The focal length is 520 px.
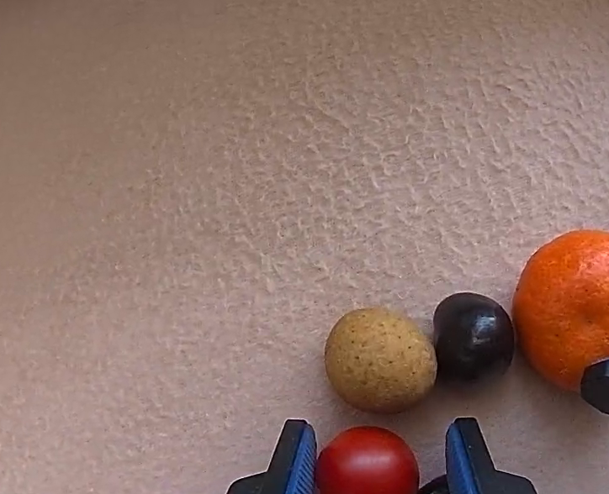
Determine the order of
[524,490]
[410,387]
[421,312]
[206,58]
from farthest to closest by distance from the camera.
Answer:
[206,58] → [421,312] → [410,387] → [524,490]

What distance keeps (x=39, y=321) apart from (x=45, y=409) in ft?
0.081

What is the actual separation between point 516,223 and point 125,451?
12.3 centimetres

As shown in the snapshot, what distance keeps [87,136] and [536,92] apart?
0.453 ft

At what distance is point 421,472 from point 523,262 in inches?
2.48

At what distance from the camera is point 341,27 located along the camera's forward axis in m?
0.153

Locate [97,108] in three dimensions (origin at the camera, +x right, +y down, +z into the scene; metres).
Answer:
(-0.066, -0.044, 0.149)

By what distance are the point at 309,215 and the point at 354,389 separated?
4.9 cm

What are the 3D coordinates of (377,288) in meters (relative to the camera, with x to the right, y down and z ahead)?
(0.019, 0.011, 0.132)

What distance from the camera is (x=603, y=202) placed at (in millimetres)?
135

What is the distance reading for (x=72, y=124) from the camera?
14.8 cm

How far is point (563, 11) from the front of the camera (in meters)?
0.153

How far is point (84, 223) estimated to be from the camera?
0.140 metres

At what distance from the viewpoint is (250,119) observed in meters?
0.145

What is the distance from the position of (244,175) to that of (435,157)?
5.3cm

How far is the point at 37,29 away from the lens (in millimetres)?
159

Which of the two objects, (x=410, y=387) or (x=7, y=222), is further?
(x=7, y=222)

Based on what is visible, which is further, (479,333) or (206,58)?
(206,58)

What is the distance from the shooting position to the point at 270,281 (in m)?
0.133

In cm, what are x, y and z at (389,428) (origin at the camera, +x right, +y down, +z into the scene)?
(2.1, 4.6, 12.3)

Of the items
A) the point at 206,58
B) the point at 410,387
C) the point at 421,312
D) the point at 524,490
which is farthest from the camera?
the point at 206,58

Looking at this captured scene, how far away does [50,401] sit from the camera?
128 millimetres
